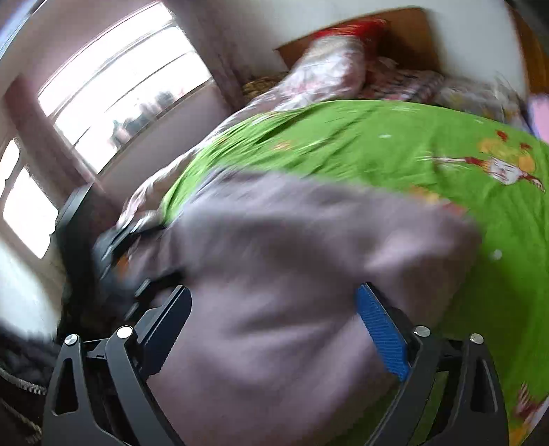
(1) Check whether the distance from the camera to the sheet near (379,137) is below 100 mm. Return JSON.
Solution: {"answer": false}
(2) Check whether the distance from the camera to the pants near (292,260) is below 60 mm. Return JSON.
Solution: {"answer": false}
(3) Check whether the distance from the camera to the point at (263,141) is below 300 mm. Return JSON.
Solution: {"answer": false}
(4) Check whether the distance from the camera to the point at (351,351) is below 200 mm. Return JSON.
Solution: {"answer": true}
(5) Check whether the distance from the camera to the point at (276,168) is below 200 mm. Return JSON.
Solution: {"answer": false}
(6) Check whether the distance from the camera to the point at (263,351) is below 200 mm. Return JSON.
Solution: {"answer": true}
